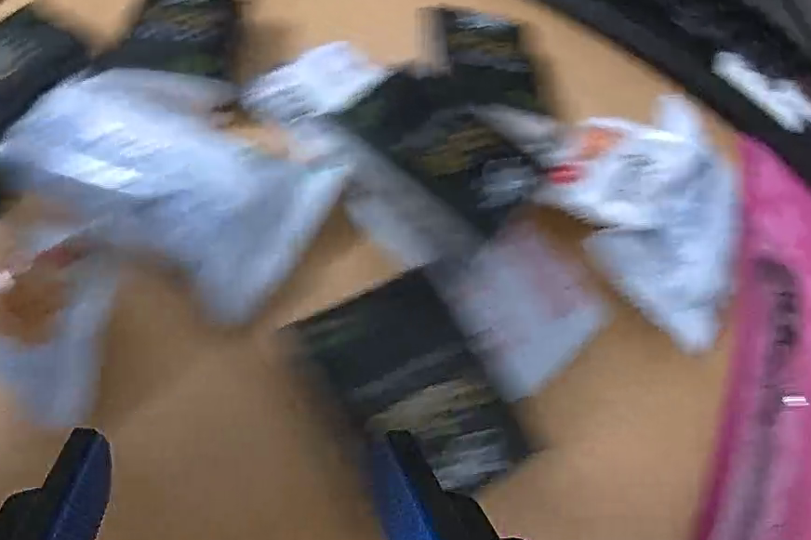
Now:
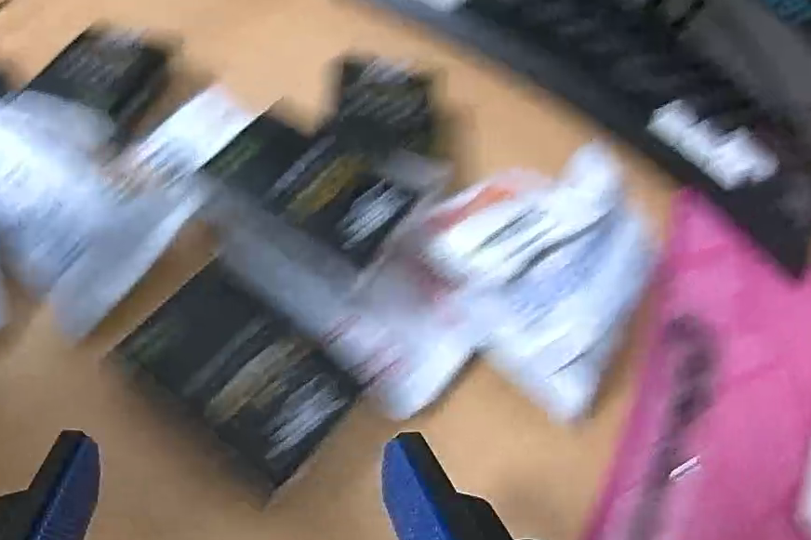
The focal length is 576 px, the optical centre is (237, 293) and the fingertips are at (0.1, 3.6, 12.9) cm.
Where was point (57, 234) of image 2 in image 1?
[198, 208]
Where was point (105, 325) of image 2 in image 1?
[265, 300]
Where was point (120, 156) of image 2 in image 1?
[240, 122]
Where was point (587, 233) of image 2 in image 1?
[694, 178]
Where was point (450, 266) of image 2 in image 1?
[591, 211]
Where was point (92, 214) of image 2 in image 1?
[230, 185]
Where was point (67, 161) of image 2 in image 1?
[185, 131]
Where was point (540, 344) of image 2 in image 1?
[672, 284]
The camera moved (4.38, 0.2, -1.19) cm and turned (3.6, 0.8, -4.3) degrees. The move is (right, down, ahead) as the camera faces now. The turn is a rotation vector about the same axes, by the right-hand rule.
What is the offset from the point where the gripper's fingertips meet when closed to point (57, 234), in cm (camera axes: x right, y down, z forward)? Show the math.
In image 1: (198, 208)
Lens distortion: small
Corrected for the turn = (198, 208) rotated by (-3.6, -0.8, 4.3) degrees = (195, 242)
Disparity in x = 195 - 57 = 138 px
Pixels from centre = 195 - 237 = -42 px
Depth = (focal length × move right - pixels from centre × move ahead) / disparity = (576 × 4.38 - (-42) × (-1.19)) / 138 = (2522.88 - 49.98) / 138 = 2472.9 / 138 = 17.9 cm
Right of the camera ≈ -5.8 cm
Down from the camera ≈ -1.9 cm
Offset = (right, down, depth) - fingertips = (-5.8, -1.9, 17.9) - (0.1, 3.6, 12.9) = (-5.9, -5.5, 5.0) cm
Would the fingertips close on that exact spot? no
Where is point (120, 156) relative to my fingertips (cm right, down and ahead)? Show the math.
In image 1: (240, 122)
Lens distortion: small
Corrected for the turn = (240, 122) rotated by (-3.6, -0.8, 4.3) degrees = (243, 161)
Disparity in x = 243 - 120 = 123 px
Pixels from centre = 243 - 237 = 6 px
Depth = (focal length × move right - pixels from centre × move ahead) / disparity = (576 × 4.38 - 6 × (-1.19)) / 123 = (2522.88 - (-7.14)) / 123 = 2530.02 / 123 = 20.6 cm
Right of the camera ≈ -4.3 cm
Down from the camera ≈ -5.1 cm
Offset = (right, down, depth) - fingertips = (-4.3, -5.1, 20.6) - (0.1, 3.6, 12.9) = (-4.4, -8.7, 7.7) cm
Would the fingertips close on that exact spot? no
